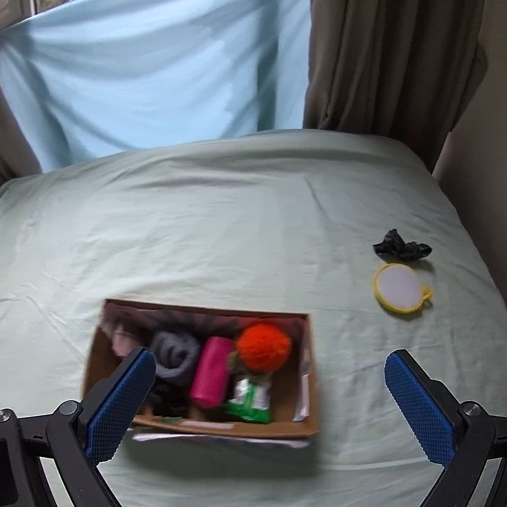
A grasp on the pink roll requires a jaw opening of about 4.7 centimetres.
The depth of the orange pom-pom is 35.2 centimetres.
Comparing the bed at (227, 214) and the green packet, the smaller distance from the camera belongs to the green packet.
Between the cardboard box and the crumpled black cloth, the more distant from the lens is the crumpled black cloth.
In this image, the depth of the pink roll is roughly 34.9 centimetres.
